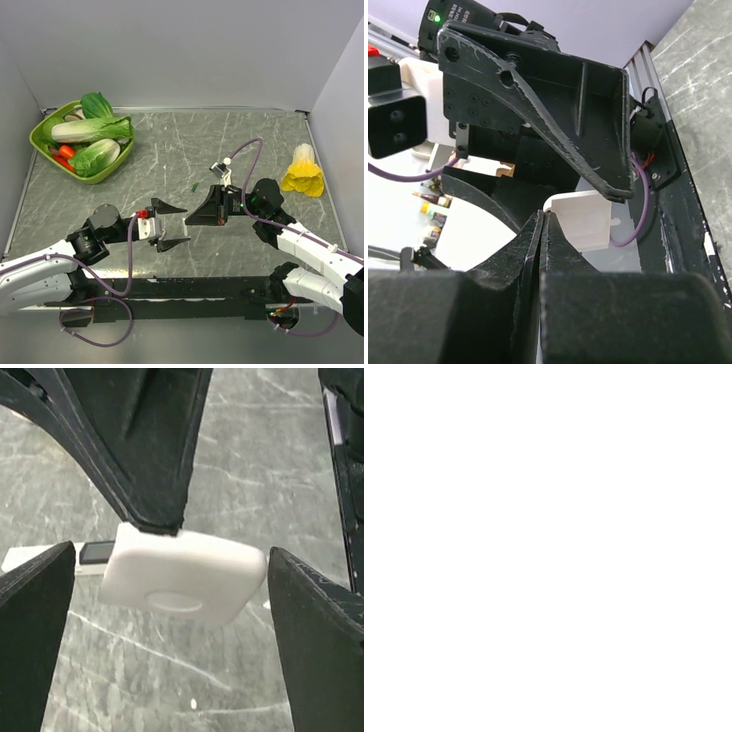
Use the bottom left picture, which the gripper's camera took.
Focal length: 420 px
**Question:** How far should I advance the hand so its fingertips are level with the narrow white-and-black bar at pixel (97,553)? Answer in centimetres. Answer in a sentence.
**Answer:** The remaining forward travel before the fingers are even with the narrow white-and-black bar at pixel (97,553) is 16.1 centimetres.

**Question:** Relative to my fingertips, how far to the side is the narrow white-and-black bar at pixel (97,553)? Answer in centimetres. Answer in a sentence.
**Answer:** Seen from the wrist camera, the narrow white-and-black bar at pixel (97,553) is offset from the fingertips by 9.2 centimetres to the left.

